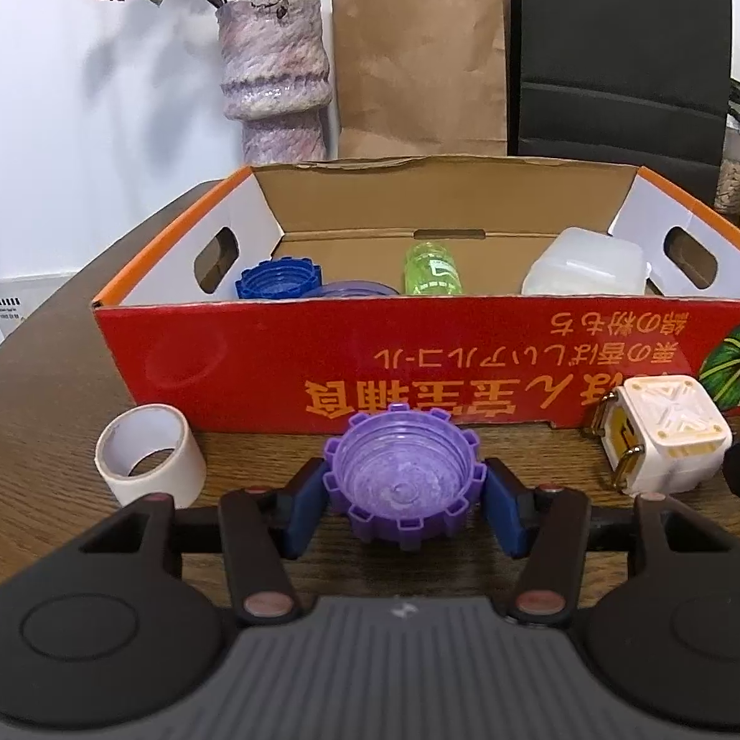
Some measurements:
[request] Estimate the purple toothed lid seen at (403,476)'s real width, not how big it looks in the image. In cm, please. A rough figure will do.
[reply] 5 centimetres
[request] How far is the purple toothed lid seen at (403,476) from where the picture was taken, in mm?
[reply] 152 millimetres
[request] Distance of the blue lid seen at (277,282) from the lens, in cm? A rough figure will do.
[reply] 28 centimetres
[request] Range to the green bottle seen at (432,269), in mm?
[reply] 258 millimetres
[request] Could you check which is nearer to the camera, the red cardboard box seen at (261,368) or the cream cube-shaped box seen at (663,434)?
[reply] The cream cube-shaped box
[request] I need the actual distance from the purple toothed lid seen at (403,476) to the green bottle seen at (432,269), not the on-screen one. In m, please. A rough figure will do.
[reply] 0.14 metres
